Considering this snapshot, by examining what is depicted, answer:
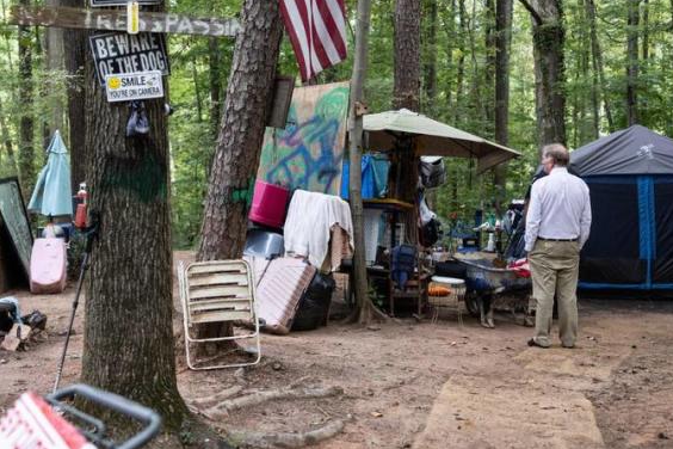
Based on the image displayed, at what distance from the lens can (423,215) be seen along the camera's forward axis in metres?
12.0

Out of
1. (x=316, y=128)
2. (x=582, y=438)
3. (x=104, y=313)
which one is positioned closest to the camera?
(x=104, y=313)

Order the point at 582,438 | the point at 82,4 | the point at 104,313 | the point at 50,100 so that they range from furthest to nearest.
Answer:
the point at 50,100 > the point at 82,4 > the point at 582,438 > the point at 104,313

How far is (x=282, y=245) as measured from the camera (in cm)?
1030

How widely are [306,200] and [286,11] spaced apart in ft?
14.0

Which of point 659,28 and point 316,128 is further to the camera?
point 659,28

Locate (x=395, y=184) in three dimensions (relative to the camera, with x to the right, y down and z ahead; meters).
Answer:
(0.76, -0.53, 11.61)

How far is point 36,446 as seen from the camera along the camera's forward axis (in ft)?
7.30

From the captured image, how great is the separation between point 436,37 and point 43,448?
21.7 metres

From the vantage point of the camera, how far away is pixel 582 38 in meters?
25.6

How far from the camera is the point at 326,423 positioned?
5875 millimetres

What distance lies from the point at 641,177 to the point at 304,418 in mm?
7849

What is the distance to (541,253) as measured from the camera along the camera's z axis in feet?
30.1

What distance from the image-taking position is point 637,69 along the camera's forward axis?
22571 mm

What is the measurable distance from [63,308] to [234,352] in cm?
430

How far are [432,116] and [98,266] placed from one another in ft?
54.9

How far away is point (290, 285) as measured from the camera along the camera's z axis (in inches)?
369

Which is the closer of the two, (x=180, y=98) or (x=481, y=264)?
(x=481, y=264)

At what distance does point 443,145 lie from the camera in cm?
1204

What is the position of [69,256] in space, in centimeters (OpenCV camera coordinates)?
(-412, 50, 1325)

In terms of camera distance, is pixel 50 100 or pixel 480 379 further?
pixel 50 100

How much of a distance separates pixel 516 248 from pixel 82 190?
6502 mm

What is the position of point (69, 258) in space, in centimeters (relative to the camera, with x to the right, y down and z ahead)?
(-412, 53, 1324)
